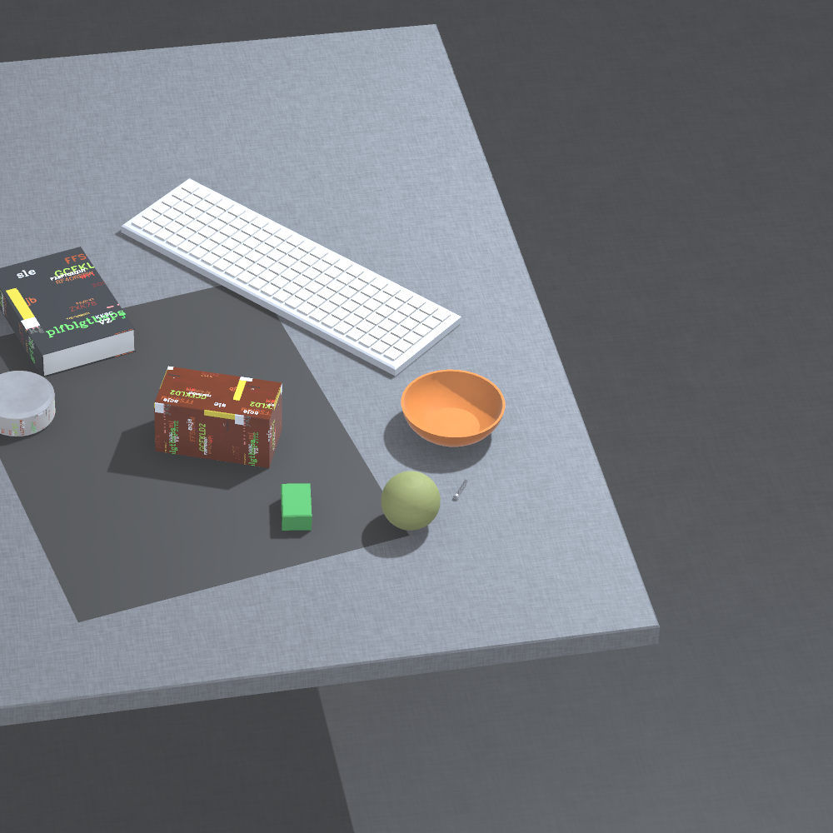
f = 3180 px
What's the length of the vector from the ball located at 411,501 to the bowl located at 452,407?

around 0.23 m

What's the length of the vector from the block located at 296,506 to the keyboard located at 292,276?

around 0.43 m

What's the length of the vector from the point at 539,470 to the point at 580,376?

around 1.22 m

What's the length of the vector from the point at 8,387 to the point at 78,744?

around 0.74 m

What's the length of the vector from the point at 82,326 to the point at 485,426?

around 0.50 m

What's the distance from my viewpoint to the bowl located at 452,407?

around 3.73 m

Checking: how far is the block located at 296,506 from my camera right now?

around 3.57 m

